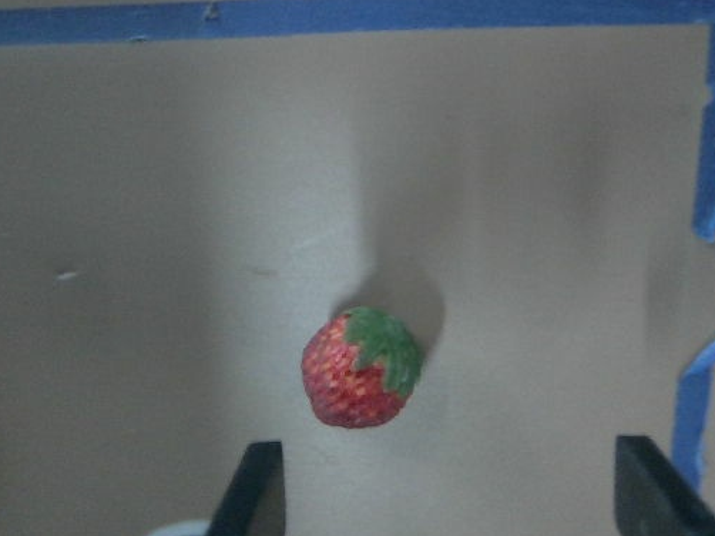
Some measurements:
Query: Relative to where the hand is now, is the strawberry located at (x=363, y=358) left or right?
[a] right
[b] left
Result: [b]
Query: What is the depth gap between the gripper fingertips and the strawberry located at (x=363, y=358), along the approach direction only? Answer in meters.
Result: 0.013 m
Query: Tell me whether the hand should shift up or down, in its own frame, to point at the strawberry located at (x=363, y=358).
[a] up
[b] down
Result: [a]
